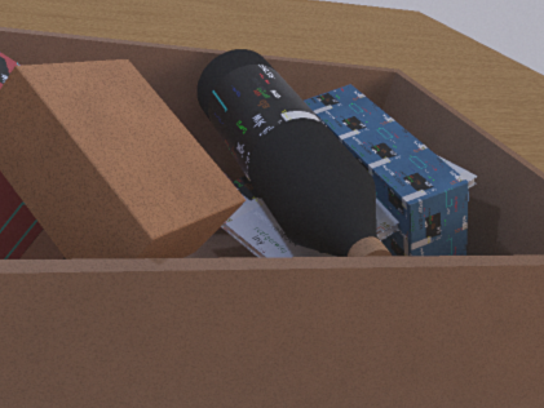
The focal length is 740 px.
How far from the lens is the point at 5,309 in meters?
0.39

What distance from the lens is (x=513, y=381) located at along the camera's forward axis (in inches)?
24.59

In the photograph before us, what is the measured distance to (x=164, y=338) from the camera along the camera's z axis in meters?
0.45

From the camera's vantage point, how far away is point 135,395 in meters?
0.46

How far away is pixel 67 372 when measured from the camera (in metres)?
0.43

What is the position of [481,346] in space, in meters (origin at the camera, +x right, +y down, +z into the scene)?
(0.157, 0.107, 0.581)

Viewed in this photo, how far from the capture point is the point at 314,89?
0.87m

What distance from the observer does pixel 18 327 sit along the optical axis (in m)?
0.40

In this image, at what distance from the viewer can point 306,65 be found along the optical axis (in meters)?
0.85

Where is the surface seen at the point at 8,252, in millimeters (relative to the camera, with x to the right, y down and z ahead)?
(-195, 36, 530)

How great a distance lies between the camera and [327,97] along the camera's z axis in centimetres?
80.8

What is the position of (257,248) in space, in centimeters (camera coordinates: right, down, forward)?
(-1.3, 4.0, 66.3)
